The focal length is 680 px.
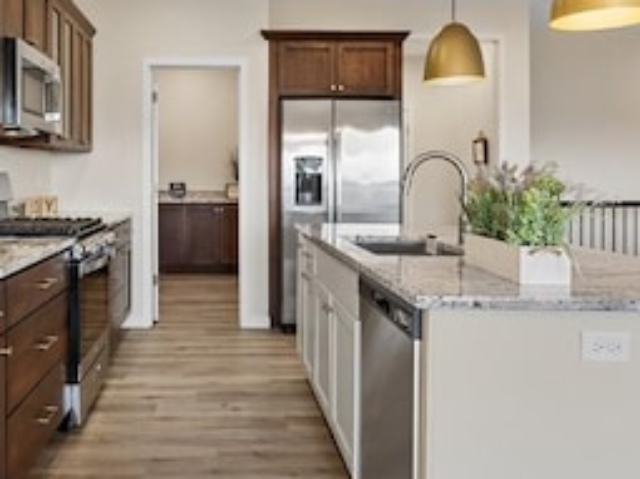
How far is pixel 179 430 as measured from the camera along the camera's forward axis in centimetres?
325

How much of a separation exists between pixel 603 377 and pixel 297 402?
212 cm

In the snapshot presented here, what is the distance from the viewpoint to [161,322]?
5.47 metres

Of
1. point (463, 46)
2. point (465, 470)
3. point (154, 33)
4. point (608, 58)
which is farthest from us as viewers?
point (608, 58)

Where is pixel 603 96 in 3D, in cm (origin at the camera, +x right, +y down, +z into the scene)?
(312, -167, 806)

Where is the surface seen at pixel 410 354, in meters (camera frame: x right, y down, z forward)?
(0.21, 0.29, 1.83)

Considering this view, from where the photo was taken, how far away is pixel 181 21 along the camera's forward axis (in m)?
5.05

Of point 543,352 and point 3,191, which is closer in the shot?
point 543,352

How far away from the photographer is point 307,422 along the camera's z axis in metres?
3.42

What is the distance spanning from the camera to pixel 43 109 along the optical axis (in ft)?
11.2

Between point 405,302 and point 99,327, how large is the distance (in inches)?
85.1

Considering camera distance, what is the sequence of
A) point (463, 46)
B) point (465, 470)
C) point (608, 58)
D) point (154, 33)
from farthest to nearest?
point (608, 58), point (154, 33), point (463, 46), point (465, 470)

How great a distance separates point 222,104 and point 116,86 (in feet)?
12.4

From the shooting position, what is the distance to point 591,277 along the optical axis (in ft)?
7.12

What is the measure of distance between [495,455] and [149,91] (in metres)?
4.07

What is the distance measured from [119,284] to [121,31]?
2.07m

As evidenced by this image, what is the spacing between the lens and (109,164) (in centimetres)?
506

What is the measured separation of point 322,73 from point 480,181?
303 cm

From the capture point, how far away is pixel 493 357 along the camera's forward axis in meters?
1.77

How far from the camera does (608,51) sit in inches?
314

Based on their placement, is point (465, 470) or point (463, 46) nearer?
point (465, 470)

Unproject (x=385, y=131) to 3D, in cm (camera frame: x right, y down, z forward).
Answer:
(46, -85, 526)

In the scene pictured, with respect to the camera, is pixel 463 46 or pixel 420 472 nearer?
pixel 420 472
